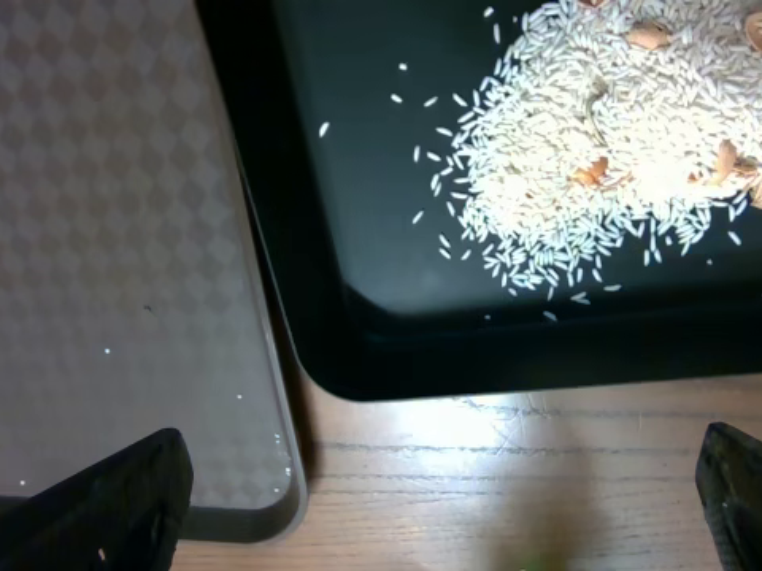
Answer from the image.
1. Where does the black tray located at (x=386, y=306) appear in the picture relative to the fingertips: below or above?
above
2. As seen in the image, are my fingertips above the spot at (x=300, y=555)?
yes
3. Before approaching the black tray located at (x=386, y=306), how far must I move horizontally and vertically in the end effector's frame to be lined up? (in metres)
left: 0.023, then down: 0.039
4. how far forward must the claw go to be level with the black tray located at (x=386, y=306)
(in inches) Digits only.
5.6
